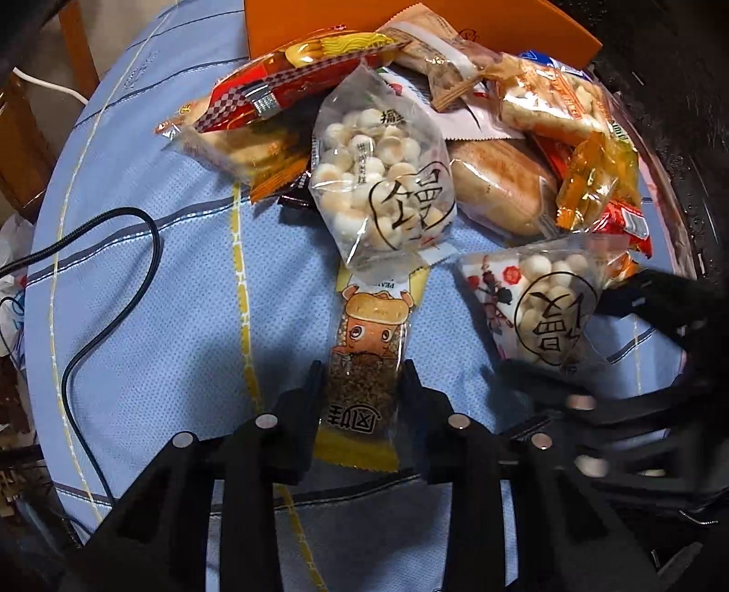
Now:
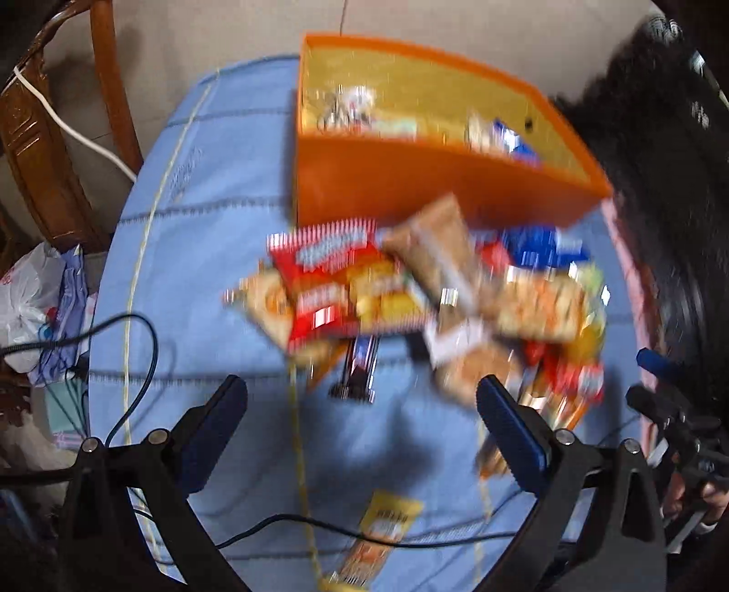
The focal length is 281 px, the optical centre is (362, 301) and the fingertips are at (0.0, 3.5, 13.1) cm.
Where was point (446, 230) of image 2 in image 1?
[419, 18]
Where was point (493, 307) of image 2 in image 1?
[496, 70]
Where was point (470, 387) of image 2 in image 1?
[494, 179]
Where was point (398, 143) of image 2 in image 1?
out of view
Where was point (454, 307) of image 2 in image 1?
[447, 67]
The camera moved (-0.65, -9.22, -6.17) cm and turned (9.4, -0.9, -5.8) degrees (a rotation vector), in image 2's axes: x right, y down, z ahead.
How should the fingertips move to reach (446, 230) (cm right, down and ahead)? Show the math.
Same point in image 1: (419, 18)
Lens distortion: too large to triangulate
Depth by eye ~ 17.6 cm
Right of the camera ~ 5.6 cm
Down from the camera ~ -4.7 cm
From the fingertips = (right, down, depth) - fingertips = (5.6, -4.7, 17.6) - (0.0, 3.5, 13.1) = (5.6, -8.2, 4.5) cm
If I closed now, would that point be between the fingertips? no
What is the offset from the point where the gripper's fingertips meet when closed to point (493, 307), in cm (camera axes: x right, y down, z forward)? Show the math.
Same point in image 1: (496, 70)
Lens distortion: too large to triangulate
Depth by eye ~ 16.7 cm
Right of the camera ~ 8.5 cm
Down from the camera ~ 0.4 cm
From the fingertips = (right, down, depth) - fingertips = (8.5, 0.4, 16.7) - (0.0, 3.5, 13.1) = (8.5, -3.1, 3.6) cm
If I closed now, would that point be between the fingertips? no
